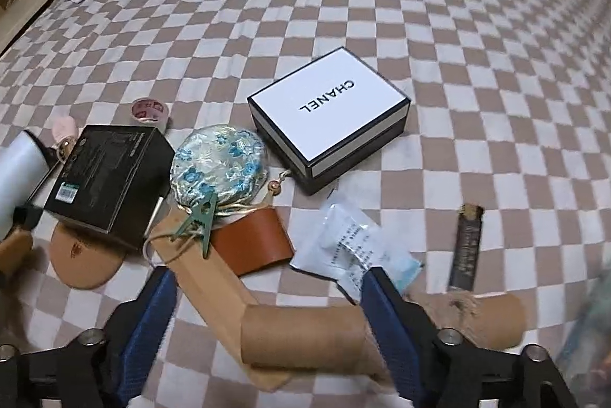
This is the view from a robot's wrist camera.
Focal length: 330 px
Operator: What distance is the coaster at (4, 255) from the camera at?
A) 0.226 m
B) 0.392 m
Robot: A
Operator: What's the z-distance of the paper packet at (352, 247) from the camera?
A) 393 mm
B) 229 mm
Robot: B
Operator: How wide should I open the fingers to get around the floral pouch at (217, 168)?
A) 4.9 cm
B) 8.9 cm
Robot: B
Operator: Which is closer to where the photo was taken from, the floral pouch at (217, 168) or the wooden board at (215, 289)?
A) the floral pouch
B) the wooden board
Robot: B
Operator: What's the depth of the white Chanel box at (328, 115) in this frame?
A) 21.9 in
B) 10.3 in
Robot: B
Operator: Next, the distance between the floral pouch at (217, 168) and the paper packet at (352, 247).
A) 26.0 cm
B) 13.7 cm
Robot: B
